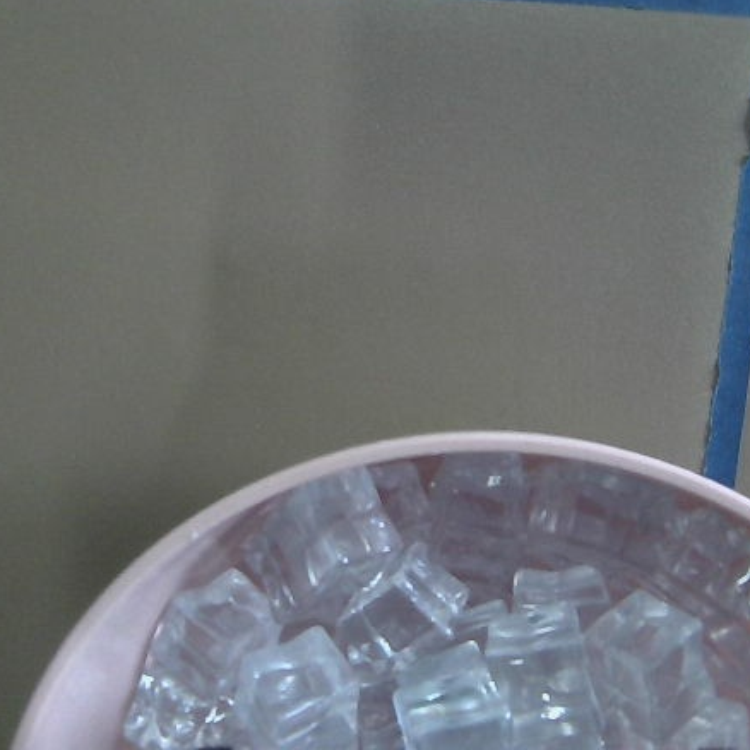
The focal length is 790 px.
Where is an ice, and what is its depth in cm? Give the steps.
Pixel: (297, 694)
Edges: (238, 688), (358, 688)
Span in pixels = 358 - 238 = 120 px
Real span ≈ 3.0 cm
Depth = focal length · real span / span in pixels = 790 · 3.0 / 120 = 19.8 cm
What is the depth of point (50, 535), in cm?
26.0
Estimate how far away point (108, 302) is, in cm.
25.2
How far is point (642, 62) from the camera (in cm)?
23.5
